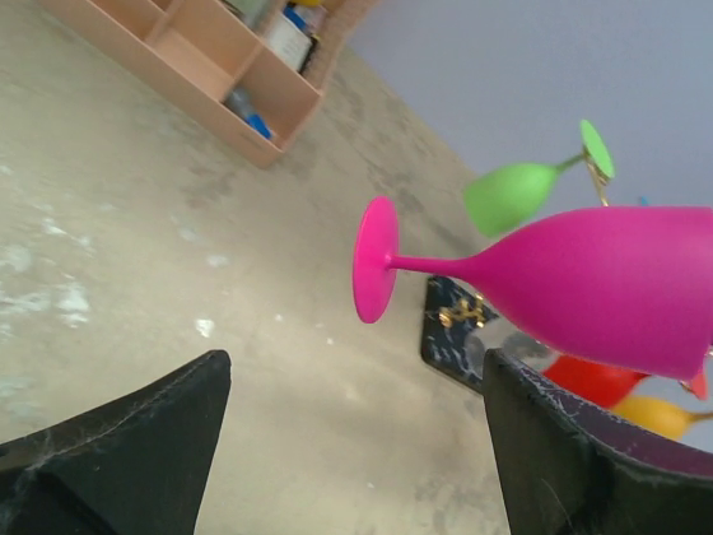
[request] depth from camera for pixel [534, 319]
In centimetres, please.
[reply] 23.9 centimetres.
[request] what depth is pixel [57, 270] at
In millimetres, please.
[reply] I'd estimate 401 millimetres.
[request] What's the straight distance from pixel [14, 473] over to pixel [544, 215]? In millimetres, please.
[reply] Somewhere around 1050 millimetres.
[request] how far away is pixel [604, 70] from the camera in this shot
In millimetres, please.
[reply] The camera is 739 millimetres from pixel [604, 70].
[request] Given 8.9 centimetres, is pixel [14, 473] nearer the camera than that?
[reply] yes
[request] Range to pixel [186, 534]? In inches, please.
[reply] Approximately 4.5 inches.
